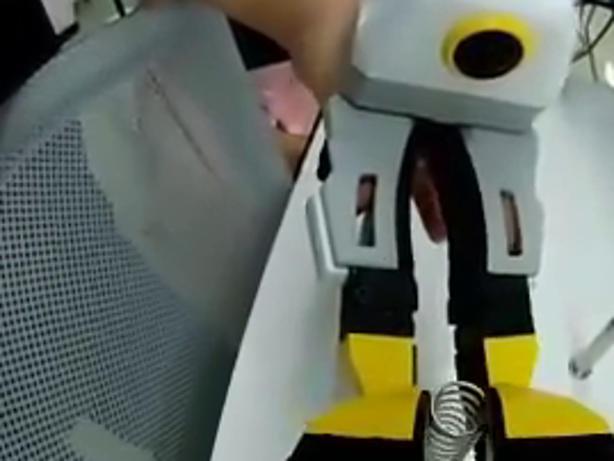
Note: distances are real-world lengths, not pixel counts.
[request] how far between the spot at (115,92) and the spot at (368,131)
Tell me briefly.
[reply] It comes to 162 millimetres.
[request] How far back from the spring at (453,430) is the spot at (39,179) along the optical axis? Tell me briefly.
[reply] Depth difference is 102 millimetres.
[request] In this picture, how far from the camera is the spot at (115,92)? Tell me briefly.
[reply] That's 251 millimetres.
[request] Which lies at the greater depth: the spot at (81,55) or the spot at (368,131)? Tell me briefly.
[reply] The spot at (81,55) is the farther one.
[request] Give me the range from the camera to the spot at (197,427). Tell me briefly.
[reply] The spot at (197,427) sits about 278 millimetres away.
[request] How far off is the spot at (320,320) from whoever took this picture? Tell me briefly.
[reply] The depth is 307 millimetres.
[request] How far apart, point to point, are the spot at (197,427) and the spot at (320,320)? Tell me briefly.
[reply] Straight line: 106 millimetres.
